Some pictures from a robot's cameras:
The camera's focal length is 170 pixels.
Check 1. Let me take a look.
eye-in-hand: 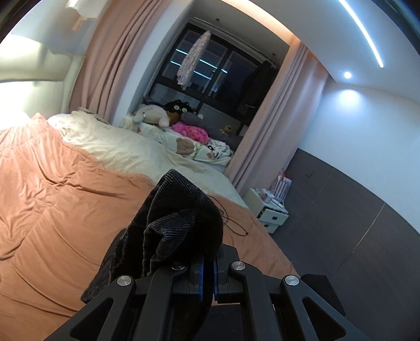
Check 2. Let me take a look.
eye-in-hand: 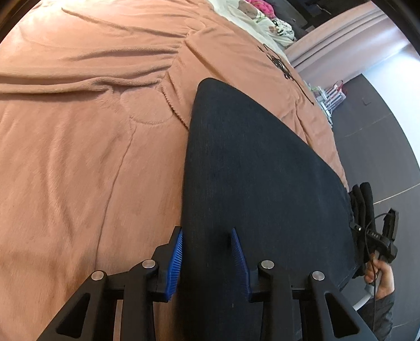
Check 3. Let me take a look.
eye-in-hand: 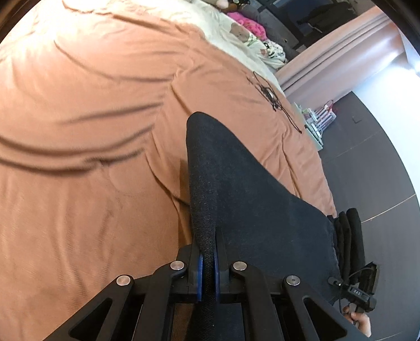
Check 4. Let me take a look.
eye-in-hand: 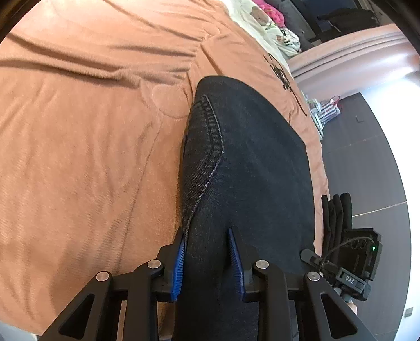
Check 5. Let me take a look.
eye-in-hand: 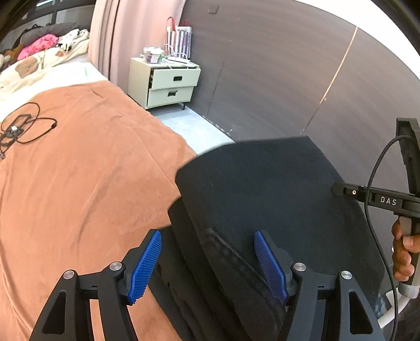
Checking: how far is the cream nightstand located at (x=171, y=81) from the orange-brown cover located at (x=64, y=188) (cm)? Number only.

104.5

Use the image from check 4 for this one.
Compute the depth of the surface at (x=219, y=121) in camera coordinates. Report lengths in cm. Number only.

16.1

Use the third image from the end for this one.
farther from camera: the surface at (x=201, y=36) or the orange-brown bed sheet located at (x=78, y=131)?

surface at (x=201, y=36)

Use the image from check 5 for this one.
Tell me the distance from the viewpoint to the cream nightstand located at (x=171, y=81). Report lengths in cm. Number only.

105.7

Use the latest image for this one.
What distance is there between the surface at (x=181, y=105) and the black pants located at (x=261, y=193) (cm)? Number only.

142.7

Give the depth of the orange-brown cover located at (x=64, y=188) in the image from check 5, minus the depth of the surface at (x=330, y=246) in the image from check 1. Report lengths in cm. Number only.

-92.2

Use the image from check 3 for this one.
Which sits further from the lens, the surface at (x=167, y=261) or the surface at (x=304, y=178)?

surface at (x=304, y=178)

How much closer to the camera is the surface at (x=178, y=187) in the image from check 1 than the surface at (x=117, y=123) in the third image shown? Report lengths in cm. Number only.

11.0

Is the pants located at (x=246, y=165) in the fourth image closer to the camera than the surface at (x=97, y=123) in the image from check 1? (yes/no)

yes

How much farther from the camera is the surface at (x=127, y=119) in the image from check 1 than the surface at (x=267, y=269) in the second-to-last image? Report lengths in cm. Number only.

133.1

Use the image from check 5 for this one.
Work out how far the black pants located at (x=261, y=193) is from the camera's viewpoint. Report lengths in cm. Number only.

13.7

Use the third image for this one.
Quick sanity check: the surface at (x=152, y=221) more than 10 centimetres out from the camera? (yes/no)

yes

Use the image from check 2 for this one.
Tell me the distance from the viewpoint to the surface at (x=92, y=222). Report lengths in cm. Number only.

8.5

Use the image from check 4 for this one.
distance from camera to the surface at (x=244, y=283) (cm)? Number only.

6.3

